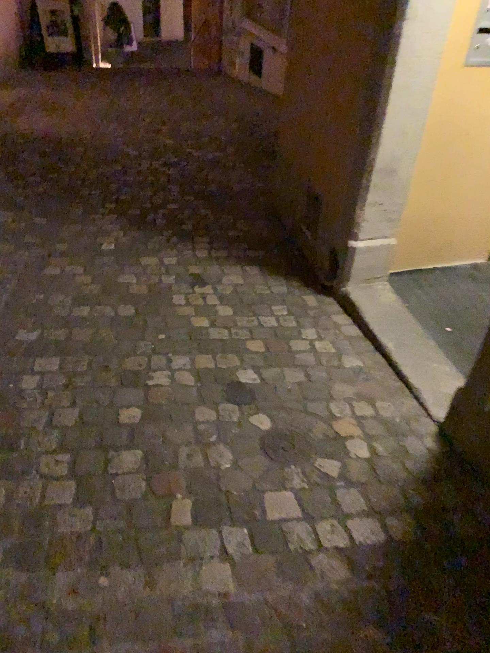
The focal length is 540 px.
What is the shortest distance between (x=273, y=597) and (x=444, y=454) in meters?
0.80

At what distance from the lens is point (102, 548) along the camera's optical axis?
1396 millimetres

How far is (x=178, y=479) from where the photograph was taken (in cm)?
162

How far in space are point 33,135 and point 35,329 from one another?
3300mm

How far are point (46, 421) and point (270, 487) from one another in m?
0.77

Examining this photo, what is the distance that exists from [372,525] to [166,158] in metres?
3.75

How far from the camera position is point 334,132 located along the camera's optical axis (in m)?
2.51

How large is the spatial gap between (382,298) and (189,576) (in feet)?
5.19

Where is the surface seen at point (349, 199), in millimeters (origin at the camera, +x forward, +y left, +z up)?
(2475, -481, 549)

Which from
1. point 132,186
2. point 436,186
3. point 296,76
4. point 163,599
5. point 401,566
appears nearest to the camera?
point 163,599

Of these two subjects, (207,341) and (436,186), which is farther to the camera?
(436,186)

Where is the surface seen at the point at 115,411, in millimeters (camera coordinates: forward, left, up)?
(1863, 443, -313)

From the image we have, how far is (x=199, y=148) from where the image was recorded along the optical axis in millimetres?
4891

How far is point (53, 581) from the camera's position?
1.30 meters

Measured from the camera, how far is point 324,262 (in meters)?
2.74

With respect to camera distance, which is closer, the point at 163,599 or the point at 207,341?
the point at 163,599

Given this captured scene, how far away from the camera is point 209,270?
284cm

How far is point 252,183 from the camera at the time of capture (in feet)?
13.8

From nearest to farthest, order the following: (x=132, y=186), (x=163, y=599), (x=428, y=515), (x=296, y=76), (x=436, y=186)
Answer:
(x=163, y=599) < (x=428, y=515) < (x=436, y=186) < (x=296, y=76) < (x=132, y=186)

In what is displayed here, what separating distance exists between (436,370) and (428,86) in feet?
3.62

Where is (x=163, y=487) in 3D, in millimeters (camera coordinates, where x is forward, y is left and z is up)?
(1582, 235, -488)

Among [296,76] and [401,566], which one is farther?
[296,76]

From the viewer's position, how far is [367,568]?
1.39m
